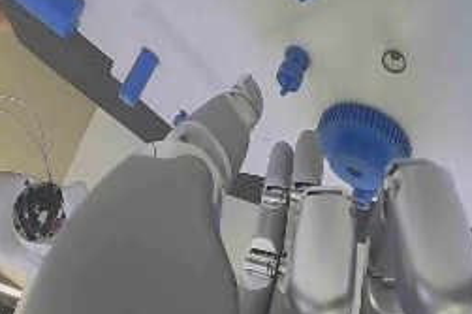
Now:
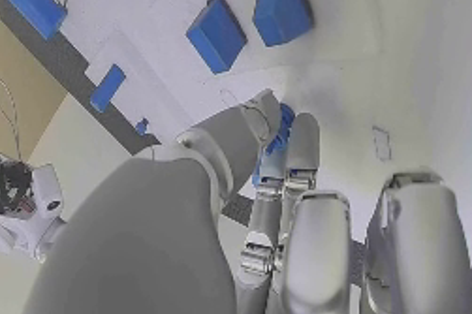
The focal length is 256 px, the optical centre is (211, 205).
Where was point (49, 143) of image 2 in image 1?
[82, 160]
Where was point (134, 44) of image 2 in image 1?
[167, 13]
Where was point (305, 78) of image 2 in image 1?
[421, 2]
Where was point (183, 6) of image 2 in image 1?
out of view
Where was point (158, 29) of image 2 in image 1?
out of view
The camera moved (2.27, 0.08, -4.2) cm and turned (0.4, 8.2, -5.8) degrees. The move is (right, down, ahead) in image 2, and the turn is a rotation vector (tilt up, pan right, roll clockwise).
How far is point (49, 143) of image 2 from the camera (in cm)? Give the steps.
Match in image 1: (82, 160)
Lens distortion: too large to triangulate
Depth by eye: about 178.5 cm
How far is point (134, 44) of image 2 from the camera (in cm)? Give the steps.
Match in image 1: (167, 13)
Lens distortion: too large to triangulate
Depth by eye: about 18.9 cm
